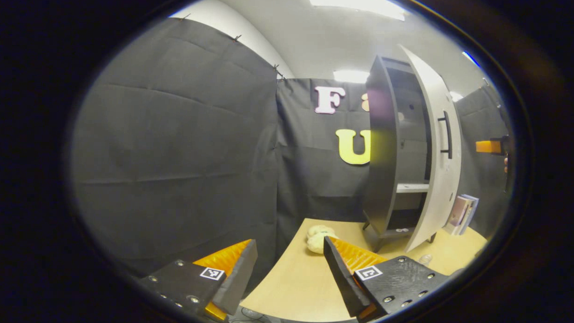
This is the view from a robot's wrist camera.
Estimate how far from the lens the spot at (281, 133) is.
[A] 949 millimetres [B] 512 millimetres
A

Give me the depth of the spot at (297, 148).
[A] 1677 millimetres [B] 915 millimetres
B

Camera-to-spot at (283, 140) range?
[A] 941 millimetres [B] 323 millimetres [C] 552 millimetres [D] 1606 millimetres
A

